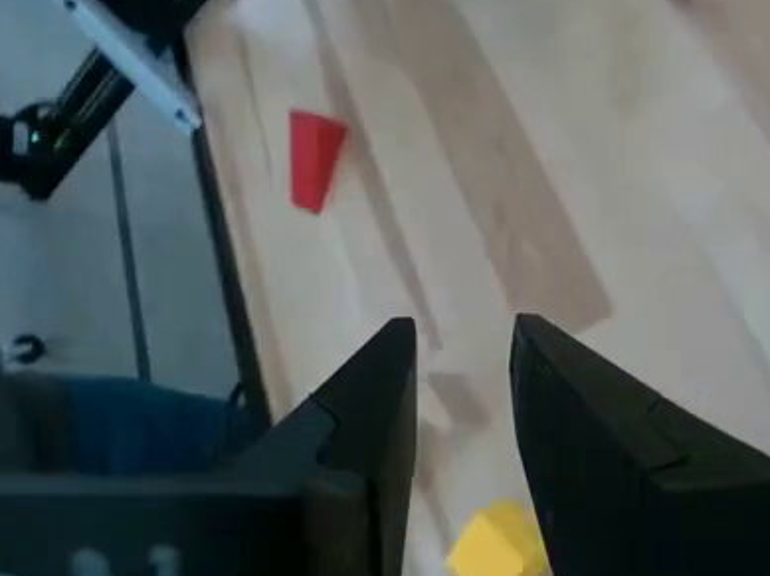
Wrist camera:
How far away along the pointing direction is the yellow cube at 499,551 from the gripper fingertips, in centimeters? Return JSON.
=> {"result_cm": 10.8}
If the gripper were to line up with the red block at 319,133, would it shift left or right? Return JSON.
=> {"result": "left"}
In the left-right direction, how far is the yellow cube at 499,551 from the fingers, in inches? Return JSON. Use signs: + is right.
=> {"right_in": 1.2}
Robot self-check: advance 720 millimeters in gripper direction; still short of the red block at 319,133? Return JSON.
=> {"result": false}
